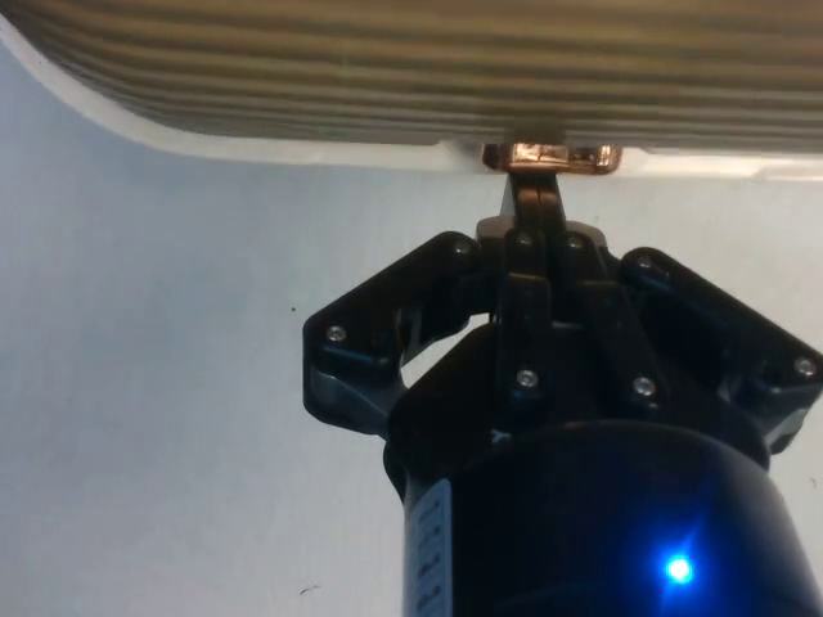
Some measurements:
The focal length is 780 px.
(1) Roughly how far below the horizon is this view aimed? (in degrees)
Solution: 63 degrees
